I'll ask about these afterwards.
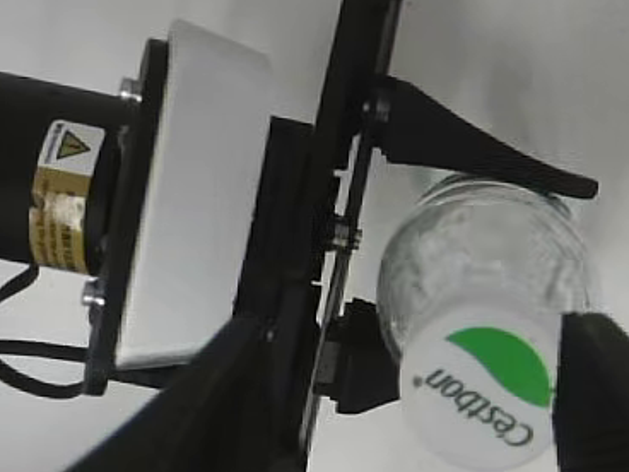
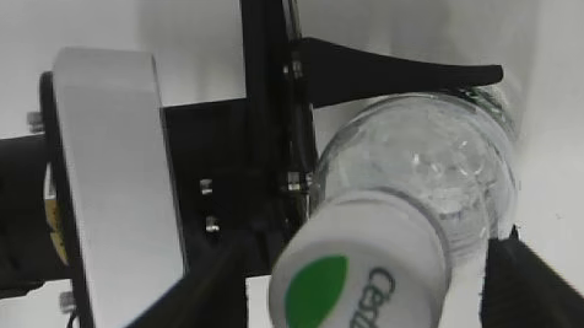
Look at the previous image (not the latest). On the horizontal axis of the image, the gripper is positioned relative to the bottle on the left.
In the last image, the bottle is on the right.
